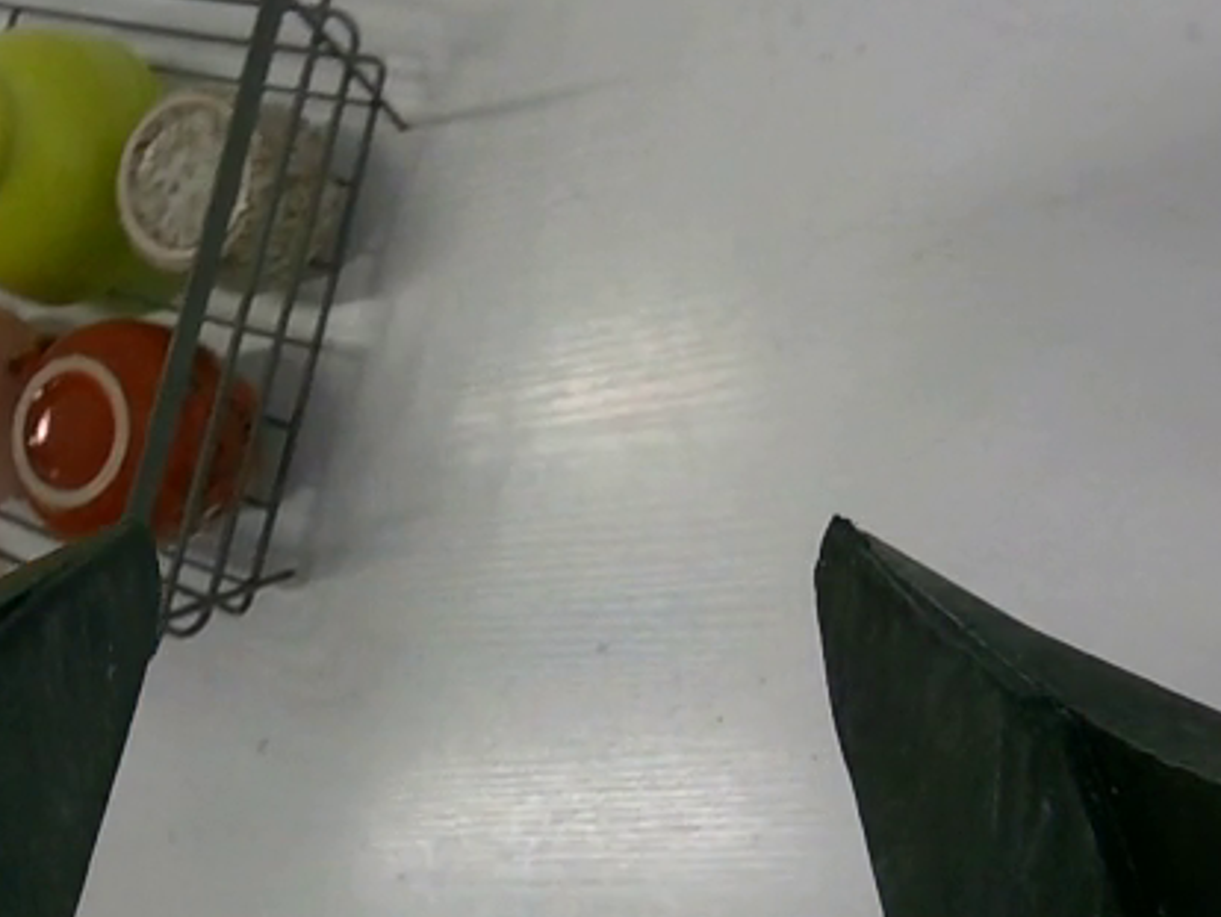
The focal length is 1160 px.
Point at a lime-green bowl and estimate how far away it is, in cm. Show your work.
Position in the image: (16, 131)
Opposite edges: (22, 30), (43, 303)
Size in the image = √((43 - 22)² + (303 - 30)²) = 274 px
Physical size ≈ 10.1 cm
Depth = focal length × physical size / size in the image = 1160 × 10.1 / 274 = 42.8 cm
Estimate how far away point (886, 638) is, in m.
0.122
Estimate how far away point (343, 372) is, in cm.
43.7
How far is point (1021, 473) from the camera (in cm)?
34.1
